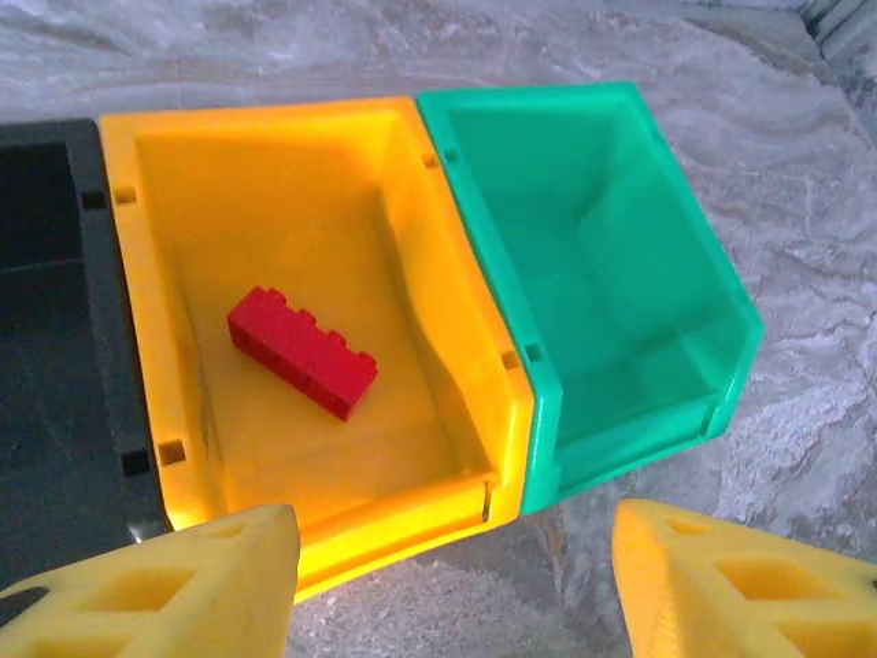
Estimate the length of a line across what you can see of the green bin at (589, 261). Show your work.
Actual span ≈ 18.3 cm
Edges: (557, 86), (653, 460)
Apparent span = sqrt((653 - 557)^2 + (460 - 86)^2) = 386 px
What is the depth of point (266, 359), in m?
0.24
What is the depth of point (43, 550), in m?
0.20
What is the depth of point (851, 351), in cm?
35.7
